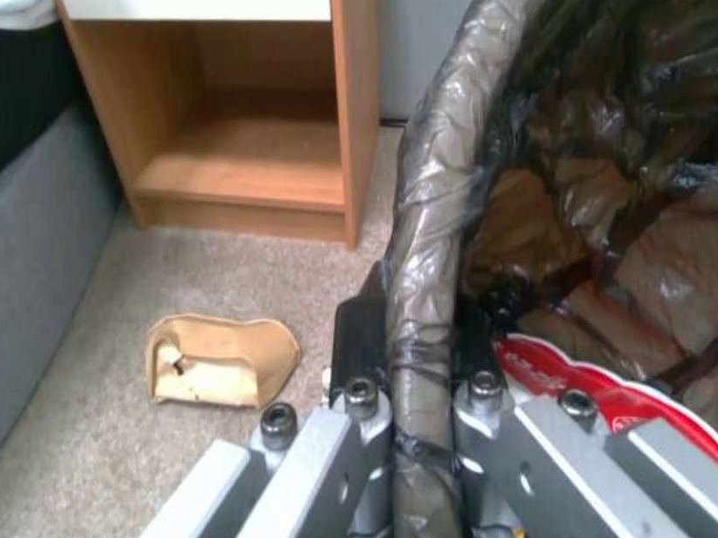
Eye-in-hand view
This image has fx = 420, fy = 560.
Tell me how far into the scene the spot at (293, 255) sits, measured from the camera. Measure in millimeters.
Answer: I'd estimate 734mm.
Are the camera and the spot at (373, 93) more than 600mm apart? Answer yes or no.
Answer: Yes.
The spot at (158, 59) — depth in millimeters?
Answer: Somewhere near 797mm.
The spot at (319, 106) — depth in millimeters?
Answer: Close to 899mm.
